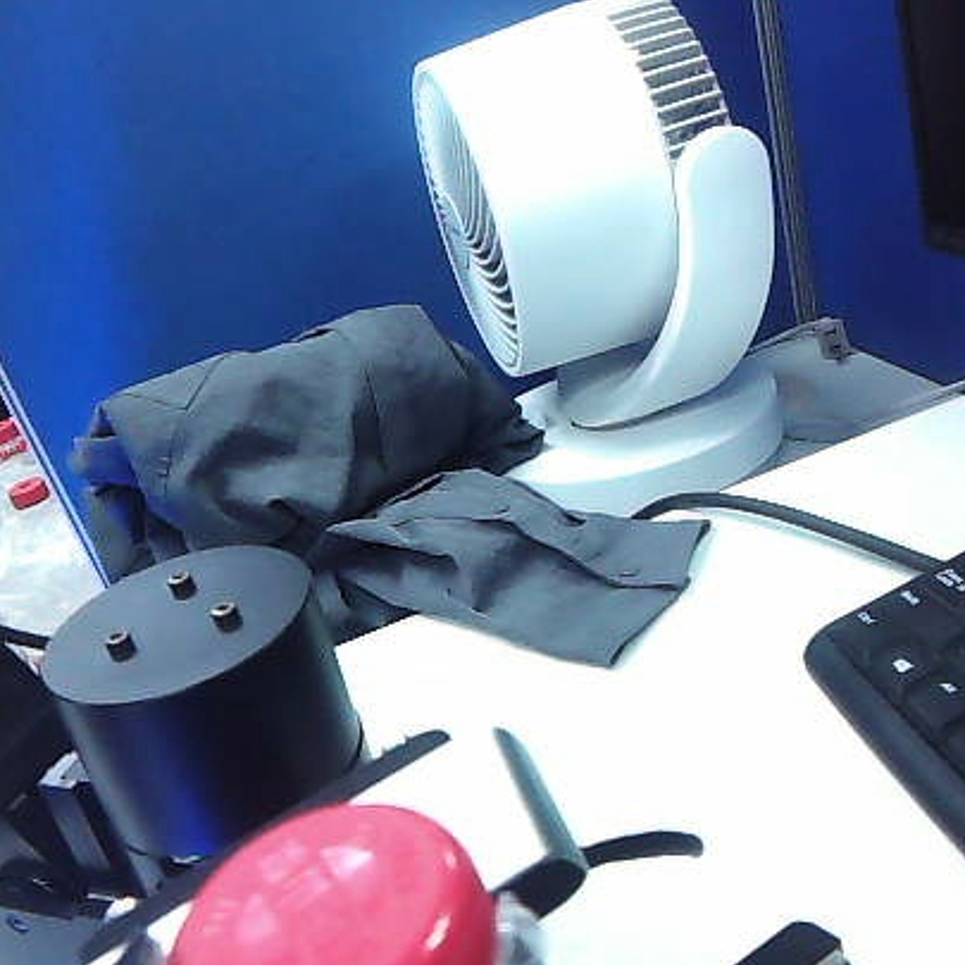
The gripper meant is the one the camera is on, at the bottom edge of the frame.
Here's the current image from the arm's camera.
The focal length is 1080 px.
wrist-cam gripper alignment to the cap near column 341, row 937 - 0.2 cm right, 0.3 cm up
